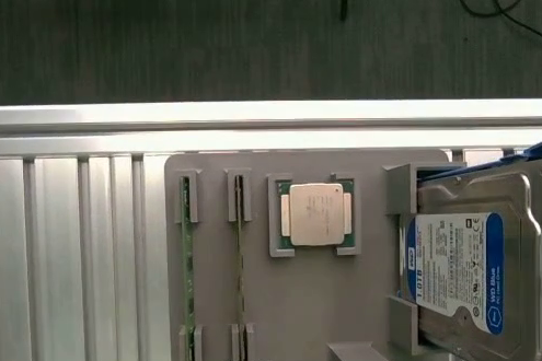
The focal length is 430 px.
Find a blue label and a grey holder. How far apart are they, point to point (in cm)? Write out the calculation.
Blue label: pixel (469, 275), depth ≈ 22.4 cm
Grey holder: pixel (321, 314), depth ≈ 31.6 cm
Offset in the image plane ≈ 6.9 cm
Depth offset = 31.6 - 22.4 = 9.2 cm
Straight-line distance = √(offset in the image plane² + depth offset²) = √(6.9² + 9.2²) = 11.5 cm
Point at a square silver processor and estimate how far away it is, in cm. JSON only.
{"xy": [312, 213], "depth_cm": 29.9}
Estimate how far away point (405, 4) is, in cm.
117.6
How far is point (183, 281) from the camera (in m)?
0.311
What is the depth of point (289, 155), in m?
0.312
